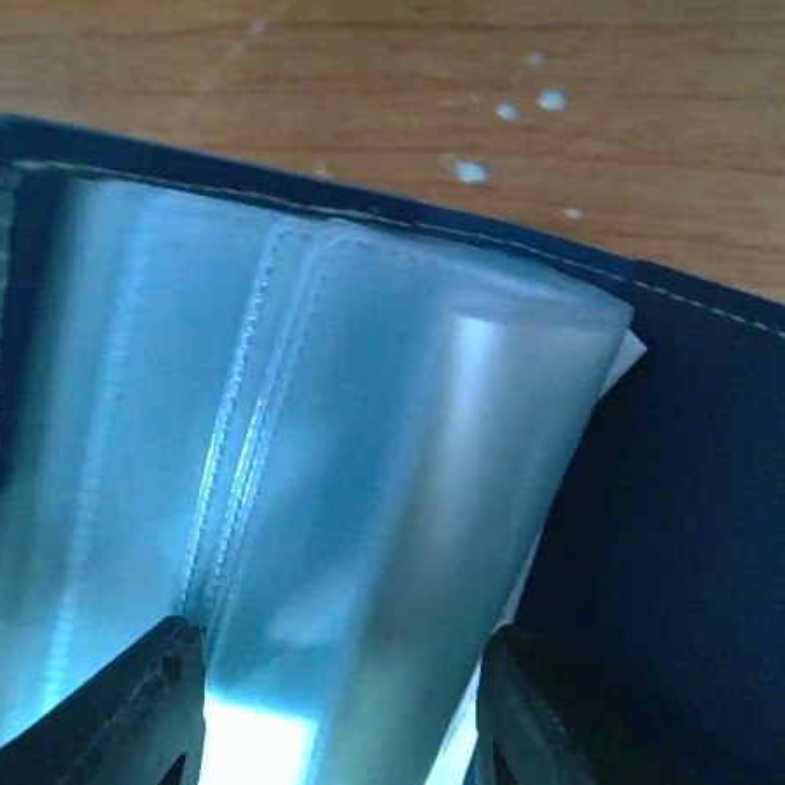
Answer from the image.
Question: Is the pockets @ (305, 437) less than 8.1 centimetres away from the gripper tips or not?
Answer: Yes.

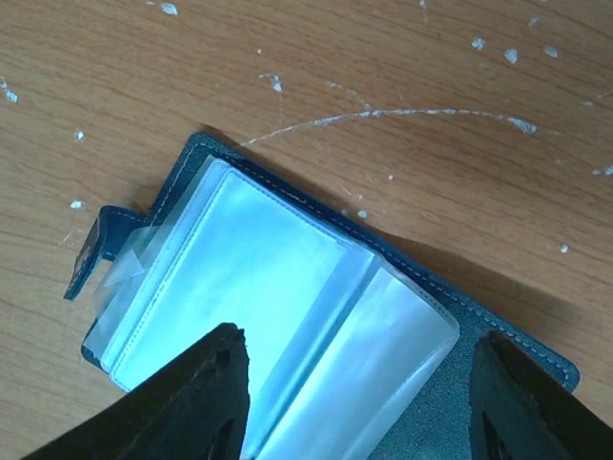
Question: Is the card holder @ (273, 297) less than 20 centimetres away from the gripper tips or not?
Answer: Yes.

